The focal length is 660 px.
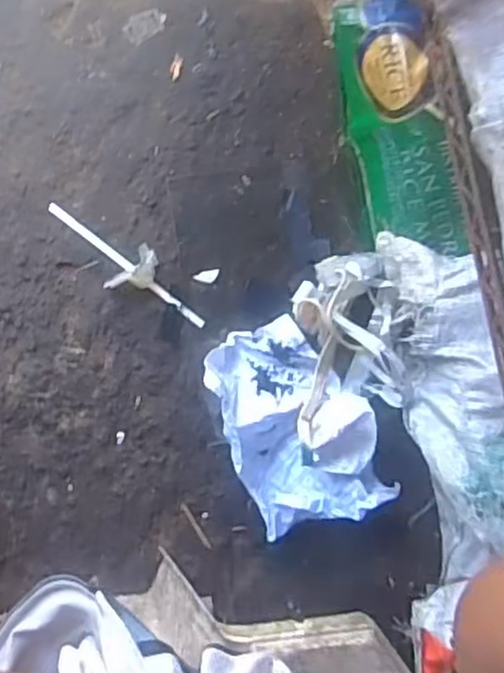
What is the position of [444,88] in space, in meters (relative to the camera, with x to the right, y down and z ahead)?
(0.192, -0.256, 0.678)

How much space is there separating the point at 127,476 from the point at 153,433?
0.203 ft

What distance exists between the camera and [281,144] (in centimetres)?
86.3

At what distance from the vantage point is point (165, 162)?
0.833 m

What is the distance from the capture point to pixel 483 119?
1.965ft

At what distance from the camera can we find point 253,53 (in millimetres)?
850

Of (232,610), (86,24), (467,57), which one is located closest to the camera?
(467,57)

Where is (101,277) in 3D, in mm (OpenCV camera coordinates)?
(-195, -78, 823)

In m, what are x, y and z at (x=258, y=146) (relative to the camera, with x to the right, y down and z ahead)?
(0.008, -0.256, 0.860)

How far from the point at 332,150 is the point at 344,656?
1.866 feet

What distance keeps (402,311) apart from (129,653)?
487 mm

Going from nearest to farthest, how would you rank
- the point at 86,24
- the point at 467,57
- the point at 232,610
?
the point at 467,57 → the point at 86,24 → the point at 232,610

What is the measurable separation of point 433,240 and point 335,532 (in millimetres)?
381

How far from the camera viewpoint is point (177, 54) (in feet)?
2.704

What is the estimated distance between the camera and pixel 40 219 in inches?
31.50

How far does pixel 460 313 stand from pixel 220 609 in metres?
0.459

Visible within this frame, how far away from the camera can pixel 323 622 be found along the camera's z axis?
669mm

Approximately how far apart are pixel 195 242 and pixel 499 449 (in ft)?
1.330

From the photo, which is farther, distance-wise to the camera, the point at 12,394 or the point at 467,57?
the point at 12,394

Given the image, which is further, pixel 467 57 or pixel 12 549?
pixel 12 549

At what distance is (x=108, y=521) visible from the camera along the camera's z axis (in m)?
0.846

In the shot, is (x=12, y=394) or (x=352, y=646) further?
(x=12, y=394)

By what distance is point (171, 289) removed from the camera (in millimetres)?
843
